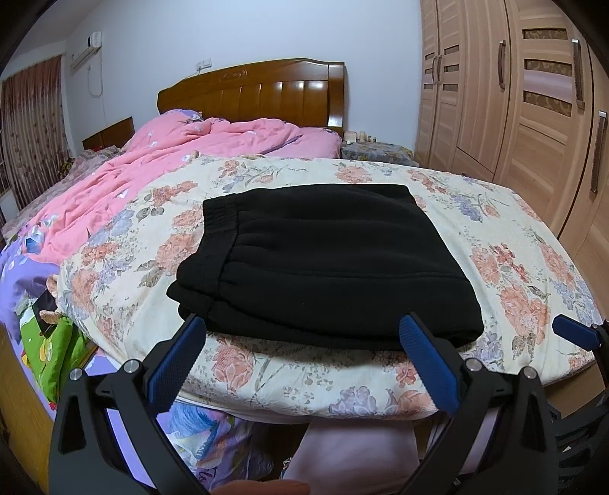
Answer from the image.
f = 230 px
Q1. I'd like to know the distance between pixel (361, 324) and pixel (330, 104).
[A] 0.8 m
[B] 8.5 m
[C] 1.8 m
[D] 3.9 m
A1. C

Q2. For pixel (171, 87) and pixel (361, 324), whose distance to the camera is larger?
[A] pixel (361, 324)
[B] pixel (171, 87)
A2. B

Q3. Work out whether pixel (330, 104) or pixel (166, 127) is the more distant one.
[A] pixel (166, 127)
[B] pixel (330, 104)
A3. B

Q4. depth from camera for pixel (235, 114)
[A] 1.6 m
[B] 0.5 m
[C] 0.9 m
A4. A

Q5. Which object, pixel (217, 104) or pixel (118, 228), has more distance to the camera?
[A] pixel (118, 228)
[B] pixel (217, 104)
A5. B

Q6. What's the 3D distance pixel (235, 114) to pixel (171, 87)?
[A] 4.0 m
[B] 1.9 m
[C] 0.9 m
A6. C

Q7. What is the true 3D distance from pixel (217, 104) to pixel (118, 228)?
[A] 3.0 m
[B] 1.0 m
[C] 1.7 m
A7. C

